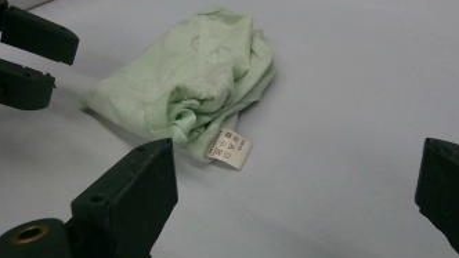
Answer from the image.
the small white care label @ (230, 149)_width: 2.2 centimeters
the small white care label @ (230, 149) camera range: 17.5 centimeters
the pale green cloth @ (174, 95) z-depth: 16.8 centimeters
